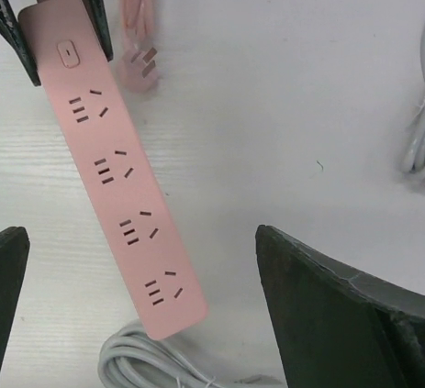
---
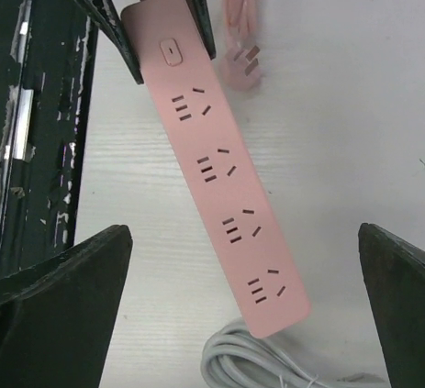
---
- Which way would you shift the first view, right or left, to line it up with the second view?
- Right
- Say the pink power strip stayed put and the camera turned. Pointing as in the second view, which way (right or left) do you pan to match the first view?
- Right
